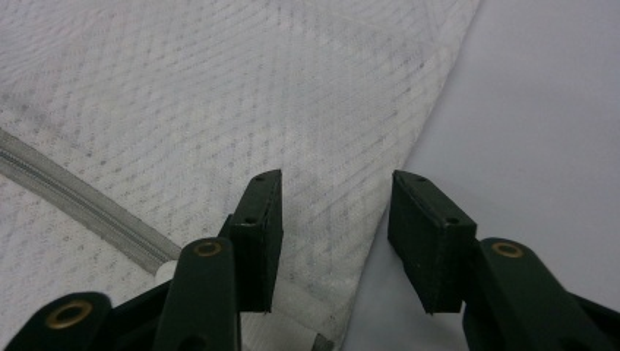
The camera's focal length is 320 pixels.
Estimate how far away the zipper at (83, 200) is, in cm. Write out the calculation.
True size ≈ 1.4 cm
Opposite edges: (72, 217), (92, 187)
Size in pixels = √((92 - 72)² + (217 - 187)²) = 36 px
Distance from the camera = focal length × true size / size in pixels = 320 × 1.4 / 36 = 12.4 cm
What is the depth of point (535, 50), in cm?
14.1
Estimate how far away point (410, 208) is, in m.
0.082
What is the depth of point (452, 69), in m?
0.138
